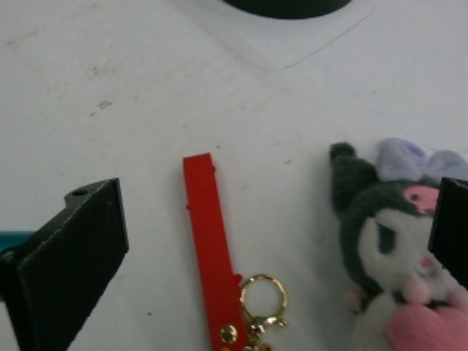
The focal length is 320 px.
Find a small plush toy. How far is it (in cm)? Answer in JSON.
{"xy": [412, 305], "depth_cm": 11.8}
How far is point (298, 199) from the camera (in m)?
0.188
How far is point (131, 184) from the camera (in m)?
0.187
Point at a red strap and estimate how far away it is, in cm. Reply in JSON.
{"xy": [219, 279], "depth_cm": 15.7}
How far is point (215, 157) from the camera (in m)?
0.198
